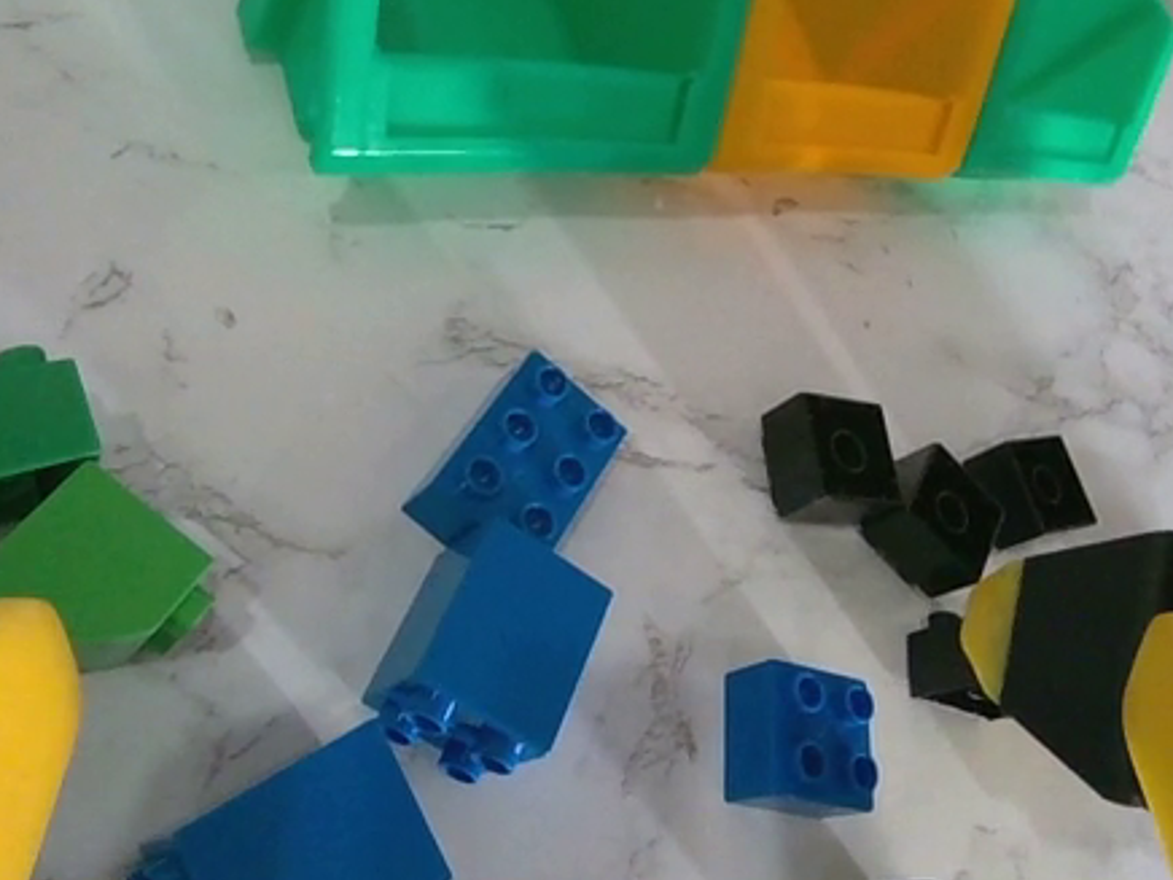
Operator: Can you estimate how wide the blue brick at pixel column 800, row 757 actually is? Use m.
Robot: 0.035 metres or so.
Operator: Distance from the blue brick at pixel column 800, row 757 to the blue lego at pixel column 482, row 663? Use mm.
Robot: About 89 millimetres.
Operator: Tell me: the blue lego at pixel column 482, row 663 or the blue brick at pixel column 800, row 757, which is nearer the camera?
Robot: the blue lego
